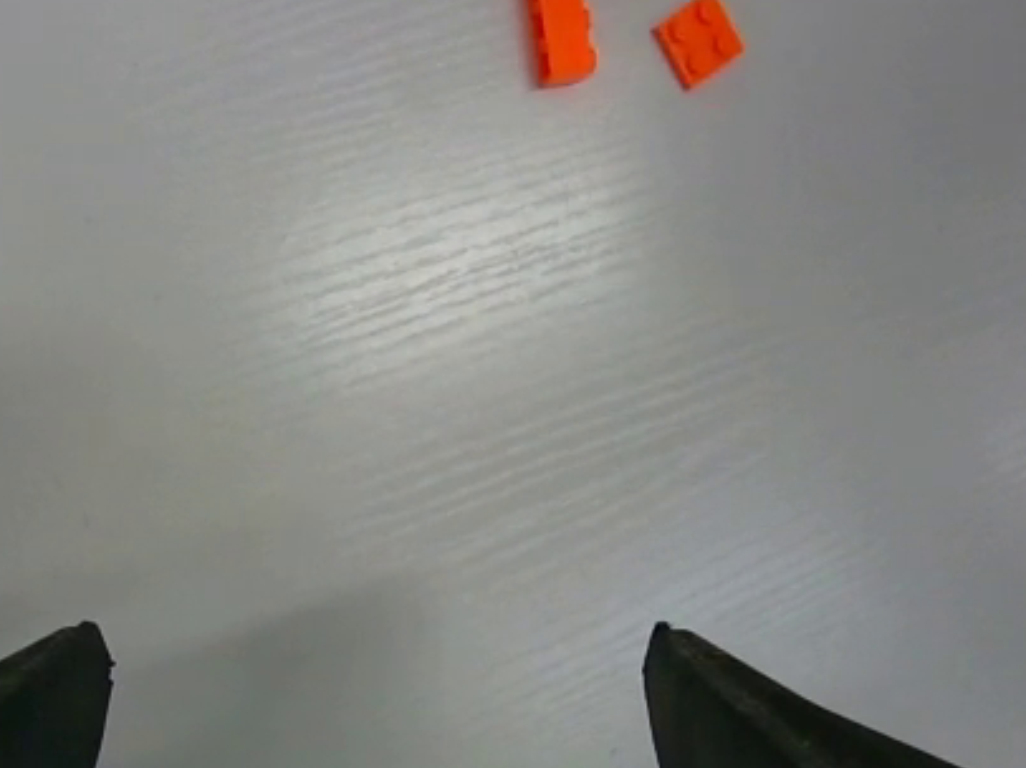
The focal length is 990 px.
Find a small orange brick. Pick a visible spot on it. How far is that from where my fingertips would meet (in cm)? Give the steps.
Where the fingertips would meet: pixel (371, 653), depth ≈ 14.9 cm
Small orange brick: pixel (701, 41), depth ≈ 22.3 cm
Ahead = object depth − fingertip depth = 22.3 − 14.9 = 7.4 cm
Right of the fingertips ≈ 7.1 cm
Down from the fingertips ≈ -12.9 cm
Straight-line distance = √(ahead² + right² + down²) = √(7.4² + 7.1² + (-12.9)²) = 16.5 cm
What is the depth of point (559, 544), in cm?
23.5
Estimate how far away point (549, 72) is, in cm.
21.3
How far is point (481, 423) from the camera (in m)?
0.226
